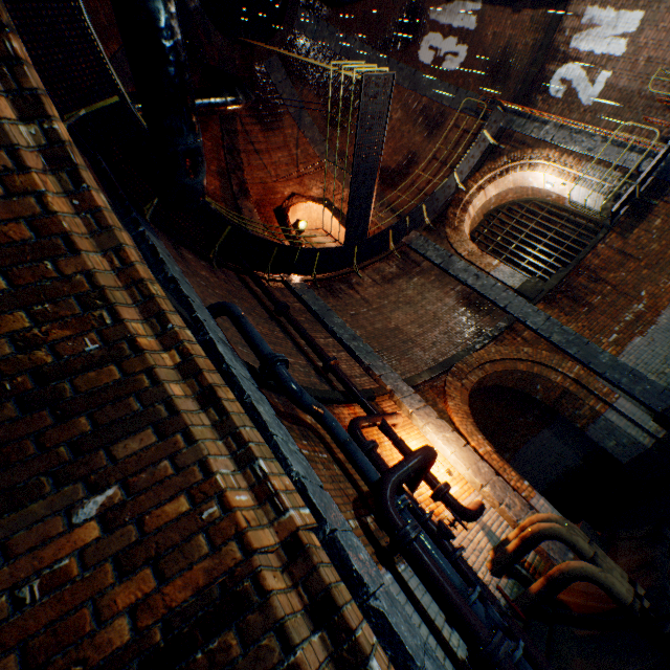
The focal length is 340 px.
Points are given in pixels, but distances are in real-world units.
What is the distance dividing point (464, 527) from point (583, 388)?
279 inches

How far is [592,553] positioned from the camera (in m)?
4.25

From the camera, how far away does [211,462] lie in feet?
4.90

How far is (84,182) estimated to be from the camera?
1.63 metres

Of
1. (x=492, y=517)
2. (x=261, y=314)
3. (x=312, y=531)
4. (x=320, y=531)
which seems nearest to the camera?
(x=312, y=531)

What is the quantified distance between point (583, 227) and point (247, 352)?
50.0 ft

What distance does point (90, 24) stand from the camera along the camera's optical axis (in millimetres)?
5020

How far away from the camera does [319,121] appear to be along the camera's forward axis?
46.8 ft

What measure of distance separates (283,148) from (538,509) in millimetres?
14683

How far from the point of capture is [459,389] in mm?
8648

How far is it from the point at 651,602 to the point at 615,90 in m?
12.9

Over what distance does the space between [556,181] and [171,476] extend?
14230mm

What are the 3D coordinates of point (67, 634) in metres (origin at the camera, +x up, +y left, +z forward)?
(-0.98, 0.88, 1.10)

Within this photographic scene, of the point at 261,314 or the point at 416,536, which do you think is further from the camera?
the point at 261,314

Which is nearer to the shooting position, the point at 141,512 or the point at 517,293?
the point at 141,512

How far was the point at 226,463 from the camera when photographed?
1659 millimetres

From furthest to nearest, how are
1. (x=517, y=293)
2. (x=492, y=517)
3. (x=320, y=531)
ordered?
(x=517, y=293)
(x=492, y=517)
(x=320, y=531)

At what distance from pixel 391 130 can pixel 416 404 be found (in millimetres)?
12313

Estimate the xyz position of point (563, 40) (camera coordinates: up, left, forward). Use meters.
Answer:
(9.30, -7.22, 10.57)

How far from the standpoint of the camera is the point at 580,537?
439 centimetres

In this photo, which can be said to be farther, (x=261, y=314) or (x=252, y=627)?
(x=261, y=314)

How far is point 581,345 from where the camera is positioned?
9367 millimetres

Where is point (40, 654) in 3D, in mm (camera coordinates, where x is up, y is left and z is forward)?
(-1012, 932, 1060)
